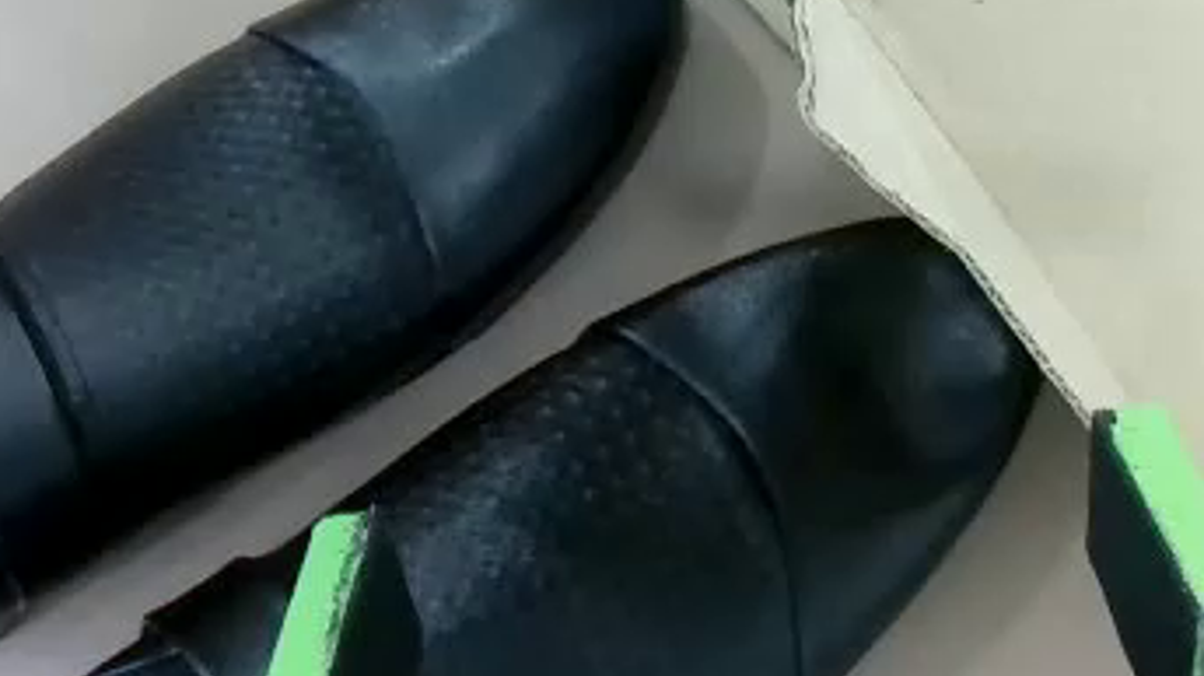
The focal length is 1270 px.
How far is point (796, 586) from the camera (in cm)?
22.2
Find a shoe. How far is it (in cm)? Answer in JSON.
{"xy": [313, 211], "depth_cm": 24.2}
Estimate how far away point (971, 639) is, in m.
0.249
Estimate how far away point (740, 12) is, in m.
0.273
